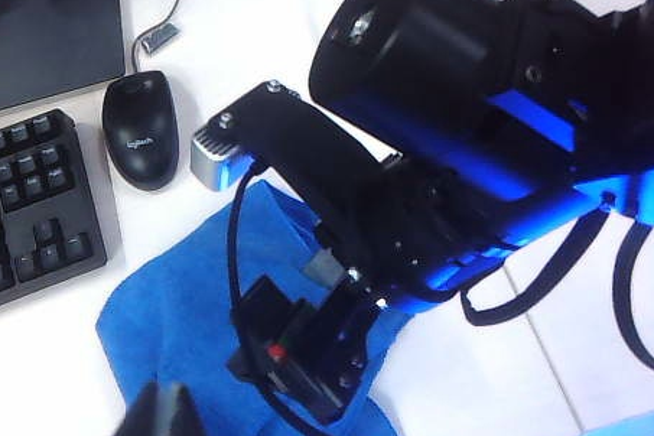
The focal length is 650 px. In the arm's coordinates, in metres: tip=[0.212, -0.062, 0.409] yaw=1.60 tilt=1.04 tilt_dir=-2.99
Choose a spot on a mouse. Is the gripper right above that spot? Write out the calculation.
Mouse: pixel (139, 129)
Going straight down, the gripper lands: below the picture
Gap right in the picture ≈ -0.135 m
Gap up in the picture ≈ 0.250 m
Picture right, in the arm's axes = (cos(yaw), sin(yaw)) = (cos(1.60), sin(1.60)) = (-0.029, 1.000)
Picture up, in the arm's axes = (-sin(yaw), cos(yaw)) = (-1.000, -0.029)
Move = gap right × picture right + gap up × picture up = -0.135 × (-0.029, 1.000) + 0.250 × (-1.000, -0.029) = (-0.246, -0.142) m
Target = tip + move = (0.212, -0.062) + (-0.246, -0.142) = (-0.034, -0.204) m
Length of the move = √((-0.246)² + (-0.142)²) = 0.284 m
Lined up (within 0.02 m)? 0.284 ≥ 0.02, so no
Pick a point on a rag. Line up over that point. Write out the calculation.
Rag: pixel (189, 316)
Going straight down, the gripper lands: below the picture
Gap right in the picture ≈ -0.089 m
Gap up in the picture ≈ 0.104 m
Picture right, in the arm's axes = (cos(yaw), sin(yaw)) = (cos(1.60), sin(1.60)) = (-0.029, 1.000)
Picture up, in the arm's axes = (-sin(yaw), cos(yaw)) = (-1.000, -0.029)
Move = gap right × picture right + gap up × picture up = -0.089 × (-0.029, 1.000) + 0.104 × (-1.000, -0.029) = (-0.101, -0.092) m
Target = tip + move = (0.212, -0.062) + (-0.101, -0.092) = (0.111, -0.154) m
Length of the move = √((-0.101)² + (-0.092)²) = 0.137 m
Already lined up (within 0.02 m)? 0.137 ≥ 0.02, so no
